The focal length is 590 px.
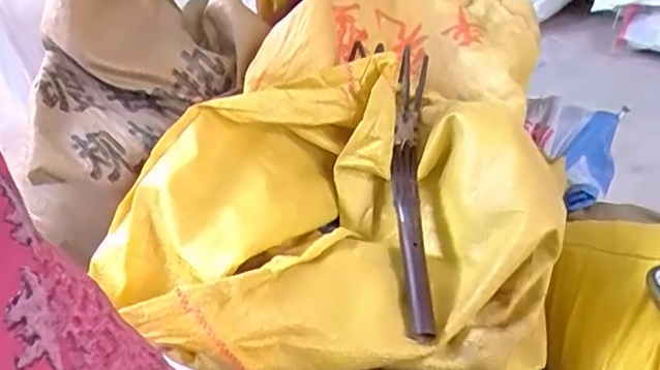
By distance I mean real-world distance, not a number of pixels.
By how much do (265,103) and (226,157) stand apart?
52mm

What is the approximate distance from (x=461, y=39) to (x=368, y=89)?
216 millimetres

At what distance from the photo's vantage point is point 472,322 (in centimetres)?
41.2

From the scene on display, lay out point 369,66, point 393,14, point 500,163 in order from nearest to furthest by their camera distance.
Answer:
point 500,163 → point 369,66 → point 393,14

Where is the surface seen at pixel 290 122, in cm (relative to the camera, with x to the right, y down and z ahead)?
(-3.1, -4.9, 46.7)

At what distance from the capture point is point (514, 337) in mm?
408

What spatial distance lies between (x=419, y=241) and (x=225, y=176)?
156 millimetres

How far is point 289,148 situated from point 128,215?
14.0 centimetres

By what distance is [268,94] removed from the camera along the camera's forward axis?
0.474 metres

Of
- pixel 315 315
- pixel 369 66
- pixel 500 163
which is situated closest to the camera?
pixel 315 315

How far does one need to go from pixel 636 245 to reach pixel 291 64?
325 mm

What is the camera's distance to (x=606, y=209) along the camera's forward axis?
584 mm

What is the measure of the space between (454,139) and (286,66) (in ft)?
0.539

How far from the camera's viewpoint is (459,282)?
17.01 inches

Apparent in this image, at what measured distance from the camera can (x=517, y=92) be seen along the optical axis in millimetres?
573

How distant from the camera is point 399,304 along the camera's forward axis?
0.420 m

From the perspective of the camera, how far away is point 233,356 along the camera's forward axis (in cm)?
36.6

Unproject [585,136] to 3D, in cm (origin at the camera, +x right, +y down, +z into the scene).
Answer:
(35.2, -6.6, 81.8)

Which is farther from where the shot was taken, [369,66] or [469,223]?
[369,66]

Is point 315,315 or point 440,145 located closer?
point 315,315

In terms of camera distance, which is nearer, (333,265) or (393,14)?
(333,265)

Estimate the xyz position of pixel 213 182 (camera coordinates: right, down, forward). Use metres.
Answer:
(-0.088, -0.002, 0.449)

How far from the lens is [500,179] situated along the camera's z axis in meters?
0.432
